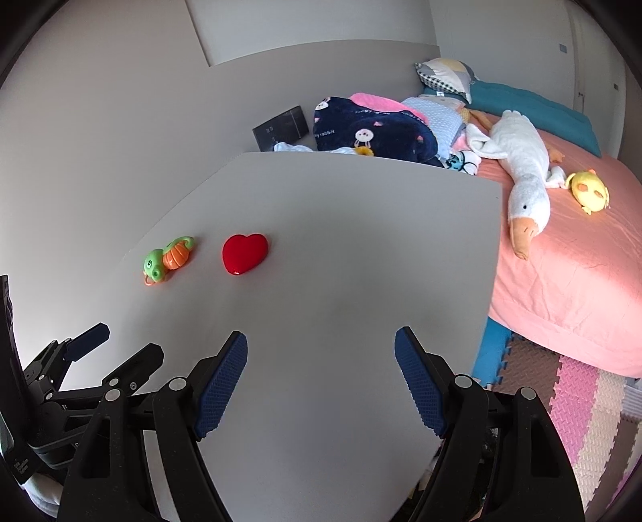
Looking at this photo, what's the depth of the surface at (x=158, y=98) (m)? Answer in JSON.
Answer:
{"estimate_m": 0.279}
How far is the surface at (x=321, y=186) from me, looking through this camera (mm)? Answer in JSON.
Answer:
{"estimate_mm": 300}
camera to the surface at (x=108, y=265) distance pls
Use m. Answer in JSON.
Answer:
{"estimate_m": 0.314}
